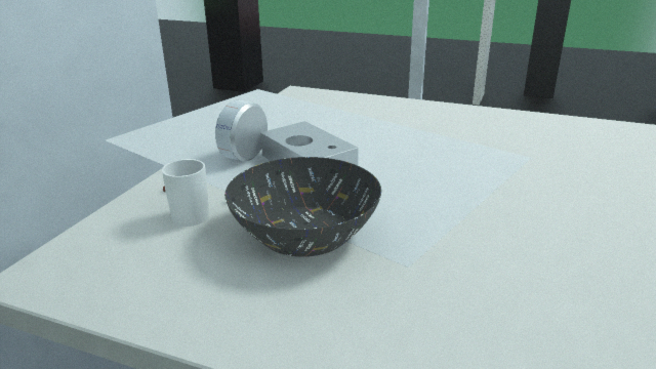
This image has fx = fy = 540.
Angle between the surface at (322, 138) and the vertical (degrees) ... 90
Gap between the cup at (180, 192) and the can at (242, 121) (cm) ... 10.9
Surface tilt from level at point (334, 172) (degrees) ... 64
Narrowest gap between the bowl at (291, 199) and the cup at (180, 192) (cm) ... 3.3
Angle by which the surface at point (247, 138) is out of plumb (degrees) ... 0
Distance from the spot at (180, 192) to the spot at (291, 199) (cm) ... 13.3
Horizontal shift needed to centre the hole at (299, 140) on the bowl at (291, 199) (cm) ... 18.3
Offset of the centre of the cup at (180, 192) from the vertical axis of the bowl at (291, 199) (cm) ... 14.3
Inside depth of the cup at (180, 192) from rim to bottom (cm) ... 5.9
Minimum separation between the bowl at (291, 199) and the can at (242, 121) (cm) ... 11.0
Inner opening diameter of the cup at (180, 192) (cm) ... 4.4
